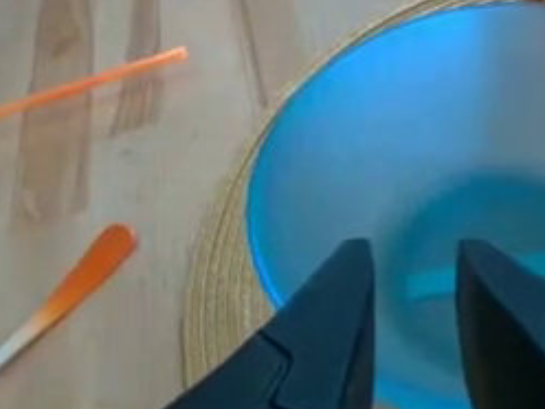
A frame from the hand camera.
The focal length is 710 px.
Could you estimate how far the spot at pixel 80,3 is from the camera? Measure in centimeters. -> 50.4 centimetres.
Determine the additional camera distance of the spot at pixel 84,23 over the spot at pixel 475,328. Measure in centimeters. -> 39.4 centimetres.
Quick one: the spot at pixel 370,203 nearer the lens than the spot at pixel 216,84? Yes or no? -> Yes.
